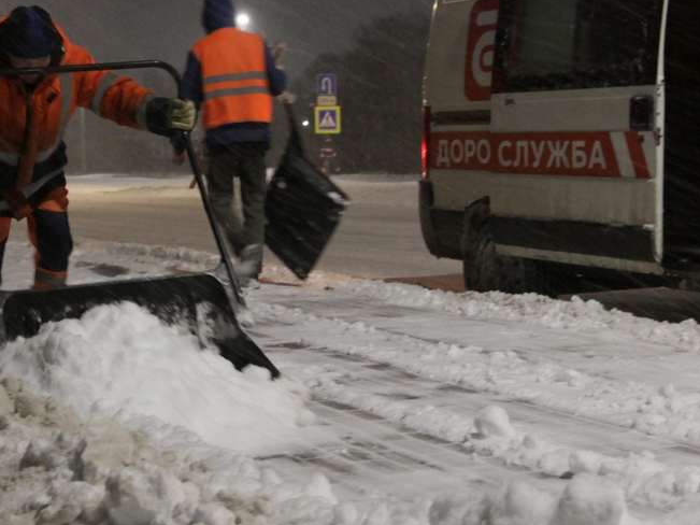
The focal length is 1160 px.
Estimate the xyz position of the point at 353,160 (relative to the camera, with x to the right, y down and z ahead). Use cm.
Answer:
(13, -463, 5312)

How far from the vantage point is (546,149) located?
7.17 meters

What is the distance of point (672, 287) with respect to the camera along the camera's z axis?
6.79 meters

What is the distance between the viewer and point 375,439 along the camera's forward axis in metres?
4.14

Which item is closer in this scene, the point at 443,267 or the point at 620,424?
the point at 620,424

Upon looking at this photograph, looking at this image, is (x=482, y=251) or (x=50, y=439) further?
(x=482, y=251)

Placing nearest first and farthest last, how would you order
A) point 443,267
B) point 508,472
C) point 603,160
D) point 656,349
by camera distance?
1. point 508,472
2. point 656,349
3. point 603,160
4. point 443,267

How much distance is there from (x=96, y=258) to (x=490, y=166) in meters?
5.10

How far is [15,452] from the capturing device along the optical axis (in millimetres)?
3715

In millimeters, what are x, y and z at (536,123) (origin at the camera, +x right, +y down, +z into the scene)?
(1135, -853, 7221)

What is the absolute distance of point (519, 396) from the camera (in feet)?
15.6

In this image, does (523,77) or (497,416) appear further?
(523,77)

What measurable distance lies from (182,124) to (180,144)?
3.15ft

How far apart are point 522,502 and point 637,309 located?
5147mm

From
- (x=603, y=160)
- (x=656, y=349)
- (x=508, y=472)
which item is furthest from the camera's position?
(x=603, y=160)

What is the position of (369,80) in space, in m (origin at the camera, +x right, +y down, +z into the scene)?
(0.88, -8.49, 54.42)

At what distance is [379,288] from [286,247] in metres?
0.90

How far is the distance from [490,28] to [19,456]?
5.00 m

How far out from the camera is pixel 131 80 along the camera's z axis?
579 cm

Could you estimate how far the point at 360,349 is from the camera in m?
5.86

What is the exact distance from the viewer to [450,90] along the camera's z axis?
8049mm

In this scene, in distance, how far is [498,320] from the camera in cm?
664

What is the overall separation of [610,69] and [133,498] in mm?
4542
